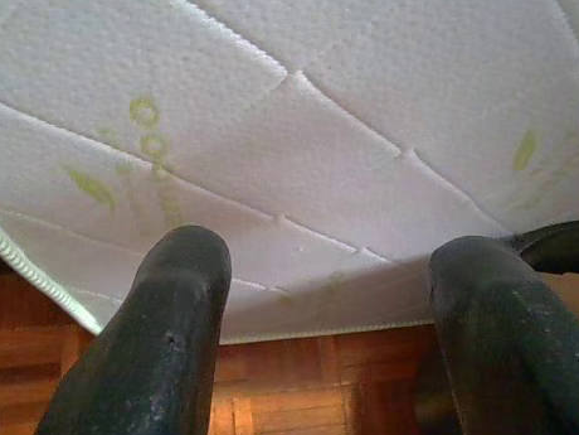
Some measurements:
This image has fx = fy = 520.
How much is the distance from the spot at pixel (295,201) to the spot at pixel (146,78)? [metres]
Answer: ~0.144 m
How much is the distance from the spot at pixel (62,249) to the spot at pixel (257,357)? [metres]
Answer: ~0.373 m
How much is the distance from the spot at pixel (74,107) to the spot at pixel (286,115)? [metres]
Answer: ~0.107 m
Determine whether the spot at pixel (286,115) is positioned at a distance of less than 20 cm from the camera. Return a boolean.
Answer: False
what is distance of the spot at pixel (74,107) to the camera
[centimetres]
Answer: Estimated at 25.3 cm.
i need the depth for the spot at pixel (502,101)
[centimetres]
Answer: Estimated at 27.9 cm.
